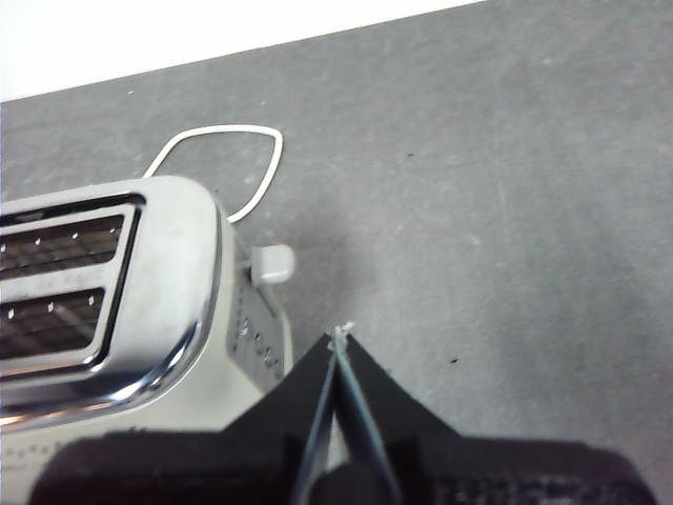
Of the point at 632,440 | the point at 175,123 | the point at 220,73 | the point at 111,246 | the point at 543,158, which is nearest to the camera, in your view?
the point at 111,246

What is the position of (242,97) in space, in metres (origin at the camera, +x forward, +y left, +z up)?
(0.653, 0.141, 0.211)

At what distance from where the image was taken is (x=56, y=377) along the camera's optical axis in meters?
0.227

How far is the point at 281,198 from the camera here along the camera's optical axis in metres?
0.527

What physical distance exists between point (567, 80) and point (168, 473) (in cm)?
61.7

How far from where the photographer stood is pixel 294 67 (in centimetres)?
67.3

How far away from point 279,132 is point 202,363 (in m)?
0.414

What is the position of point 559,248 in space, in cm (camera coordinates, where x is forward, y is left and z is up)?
(42.7, -19.3, 0.2)

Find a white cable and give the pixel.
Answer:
(230, 129)

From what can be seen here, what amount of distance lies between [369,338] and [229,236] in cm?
17.4

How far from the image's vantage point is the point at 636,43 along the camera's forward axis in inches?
22.56

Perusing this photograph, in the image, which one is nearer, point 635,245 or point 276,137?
point 635,245

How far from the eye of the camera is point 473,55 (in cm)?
61.5

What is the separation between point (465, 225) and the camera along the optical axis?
1.512ft

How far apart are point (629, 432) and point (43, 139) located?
2.517 ft

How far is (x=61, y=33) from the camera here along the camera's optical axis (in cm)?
68.2

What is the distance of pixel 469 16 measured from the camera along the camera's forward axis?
0.670m

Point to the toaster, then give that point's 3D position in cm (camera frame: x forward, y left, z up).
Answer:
[106,285], at (25.4, 12.7, -1.8)

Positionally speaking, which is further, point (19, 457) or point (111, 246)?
point (111, 246)
